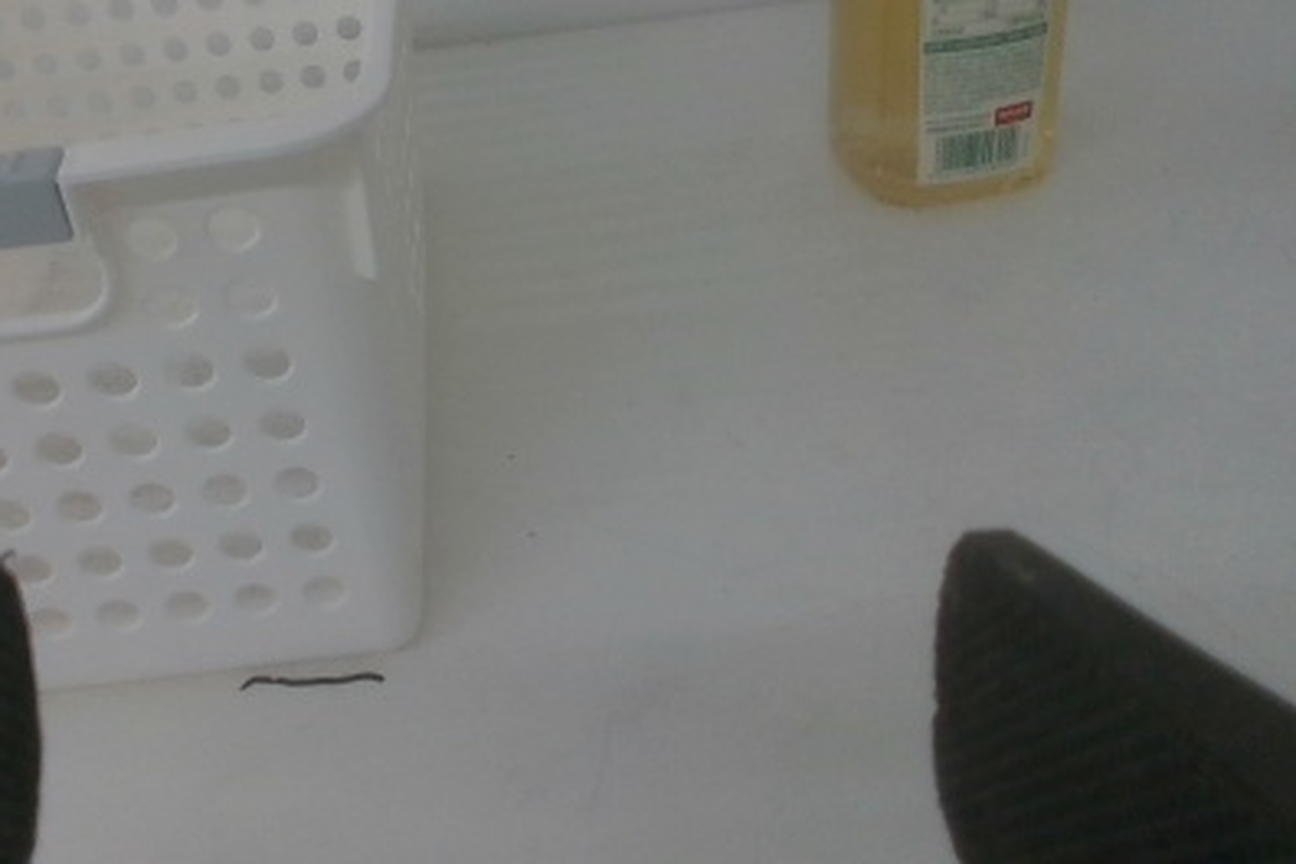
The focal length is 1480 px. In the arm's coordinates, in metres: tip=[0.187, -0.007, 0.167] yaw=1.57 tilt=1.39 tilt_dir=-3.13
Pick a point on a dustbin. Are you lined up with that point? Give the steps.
Dustbin: pixel (178, 309)
Where the gripper would land, going straight down: below the picture
Offset right in the picture ≈ -0.056 m
Offset up in the picture ≈ 0.136 m
Picture right, in the arm's axes = (cos(yaw), sin(yaw)) = (cos(1.57), sin(1.57)) = (0.001, 1.000)
Picture up, in the arm's axes = (-sin(yaw), cos(yaw)) = (-1.000, 0.001)
Move = offset right · picture right + offset up · picture up = -0.056 · (0.001, 1.000) + 0.136 · (-1.000, 0.001) = (-0.136, -0.056) m
Target = tip + move = (0.187, -0.007) + (-0.136, -0.056) = (0.051, -0.063) m
Length of the move = √((-0.136)² + (-0.056)²) = 0.147 m
Lined up (within 0.02 m)? 0.147 ≥ 0.02, so no
